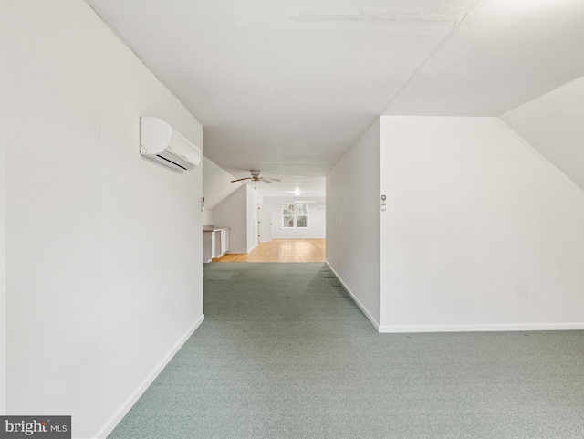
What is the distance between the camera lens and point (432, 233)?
109 inches

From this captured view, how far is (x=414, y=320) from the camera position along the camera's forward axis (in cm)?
276

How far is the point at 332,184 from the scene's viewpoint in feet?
18.4

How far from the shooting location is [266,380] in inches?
76.3

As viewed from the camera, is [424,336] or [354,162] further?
[354,162]

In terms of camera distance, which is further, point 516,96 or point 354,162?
point 354,162

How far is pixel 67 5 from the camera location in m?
1.17

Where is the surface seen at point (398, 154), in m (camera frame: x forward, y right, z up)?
(2.74, 1.06, 0.64)

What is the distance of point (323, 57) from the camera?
1688mm

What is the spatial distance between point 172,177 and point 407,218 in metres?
2.21

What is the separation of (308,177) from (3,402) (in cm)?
622

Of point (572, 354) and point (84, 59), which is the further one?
point (572, 354)

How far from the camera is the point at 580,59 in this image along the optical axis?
5.63ft

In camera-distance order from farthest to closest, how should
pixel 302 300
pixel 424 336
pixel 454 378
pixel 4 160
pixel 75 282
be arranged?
pixel 302 300 → pixel 424 336 → pixel 454 378 → pixel 75 282 → pixel 4 160

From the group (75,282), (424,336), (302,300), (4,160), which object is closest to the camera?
(4,160)

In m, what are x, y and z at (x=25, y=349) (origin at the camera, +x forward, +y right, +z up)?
(0.99, -0.96, -0.46)

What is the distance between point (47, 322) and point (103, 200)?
1.94 feet

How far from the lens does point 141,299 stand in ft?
5.83

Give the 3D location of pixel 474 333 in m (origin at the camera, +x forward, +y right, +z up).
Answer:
(2.71, 1.80, -1.12)

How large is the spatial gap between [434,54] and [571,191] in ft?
7.57

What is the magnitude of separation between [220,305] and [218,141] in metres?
2.14

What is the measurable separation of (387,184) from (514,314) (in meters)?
1.84

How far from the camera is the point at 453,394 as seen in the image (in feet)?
5.82
